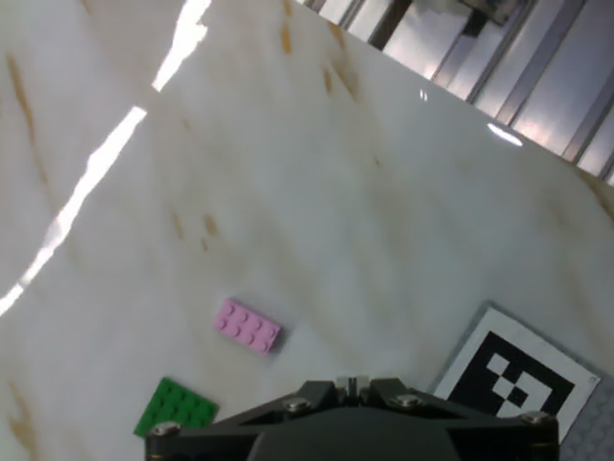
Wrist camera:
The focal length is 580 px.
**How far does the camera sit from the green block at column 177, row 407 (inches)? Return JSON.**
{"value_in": 11.8}

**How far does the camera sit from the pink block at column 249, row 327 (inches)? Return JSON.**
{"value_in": 11.6}

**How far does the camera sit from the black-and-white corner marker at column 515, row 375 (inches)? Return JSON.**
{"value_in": 11.7}

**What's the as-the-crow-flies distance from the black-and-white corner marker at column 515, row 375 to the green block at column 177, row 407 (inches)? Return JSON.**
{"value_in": 6.8}

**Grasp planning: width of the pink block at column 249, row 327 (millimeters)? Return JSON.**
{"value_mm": 17}

